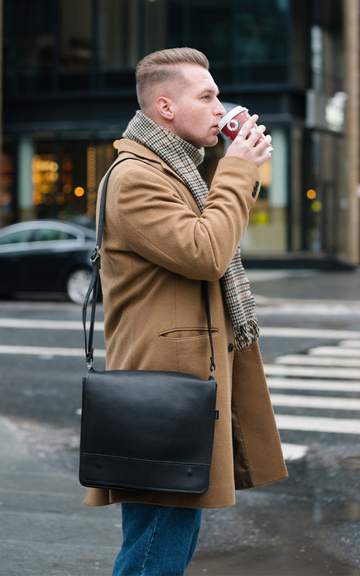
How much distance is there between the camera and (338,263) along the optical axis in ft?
82.2

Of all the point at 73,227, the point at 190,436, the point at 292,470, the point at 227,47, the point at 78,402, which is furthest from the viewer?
the point at 227,47

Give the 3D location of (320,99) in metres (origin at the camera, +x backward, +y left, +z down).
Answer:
(-26.92, -4.32, -5.80)

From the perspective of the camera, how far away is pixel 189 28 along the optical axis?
2597cm

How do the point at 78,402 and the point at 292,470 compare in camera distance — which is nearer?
the point at 292,470

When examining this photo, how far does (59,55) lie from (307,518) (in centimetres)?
2447

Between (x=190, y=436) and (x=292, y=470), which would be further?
(x=292, y=470)

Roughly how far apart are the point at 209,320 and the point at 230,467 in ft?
1.44

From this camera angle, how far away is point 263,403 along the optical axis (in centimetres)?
279

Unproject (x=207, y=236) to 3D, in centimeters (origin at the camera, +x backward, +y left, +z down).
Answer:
(-240, -8, -14)

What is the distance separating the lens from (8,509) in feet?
15.5

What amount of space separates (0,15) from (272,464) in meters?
23.9

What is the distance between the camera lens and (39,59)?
2734cm

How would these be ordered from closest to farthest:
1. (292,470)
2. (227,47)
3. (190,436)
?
1. (190,436)
2. (292,470)
3. (227,47)

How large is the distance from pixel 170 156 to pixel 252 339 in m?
0.61

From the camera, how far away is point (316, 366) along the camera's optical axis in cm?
966

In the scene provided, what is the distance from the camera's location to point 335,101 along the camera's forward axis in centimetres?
2772

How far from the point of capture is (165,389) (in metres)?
2.41

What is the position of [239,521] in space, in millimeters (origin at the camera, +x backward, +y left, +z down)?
(-4578, -310, 1219)

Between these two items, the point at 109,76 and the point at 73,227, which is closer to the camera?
the point at 73,227

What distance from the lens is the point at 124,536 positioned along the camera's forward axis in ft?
8.63

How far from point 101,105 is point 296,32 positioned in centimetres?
623

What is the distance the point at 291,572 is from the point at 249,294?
1693 mm
